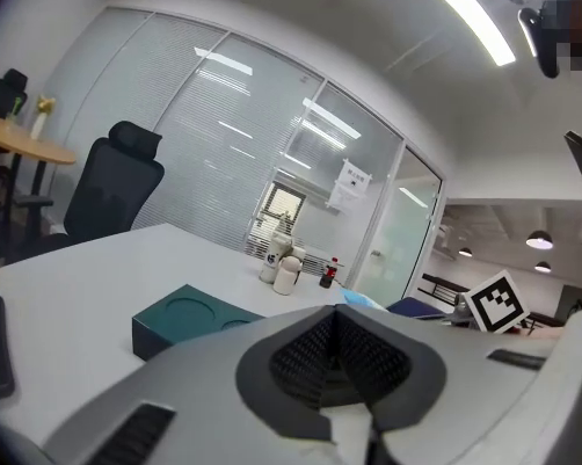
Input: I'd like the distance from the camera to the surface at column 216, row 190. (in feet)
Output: 4.4 feet.
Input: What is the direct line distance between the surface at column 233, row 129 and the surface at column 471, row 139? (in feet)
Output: Looks like 10.9 feet.
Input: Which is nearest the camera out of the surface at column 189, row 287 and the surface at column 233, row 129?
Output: That would be the surface at column 189, row 287.
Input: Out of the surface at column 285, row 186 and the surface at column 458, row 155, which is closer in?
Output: That's the surface at column 285, row 186.
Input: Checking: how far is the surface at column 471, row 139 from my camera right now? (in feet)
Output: Roughly 5.3 feet.
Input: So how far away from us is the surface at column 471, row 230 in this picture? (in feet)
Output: That's 10.8 feet.
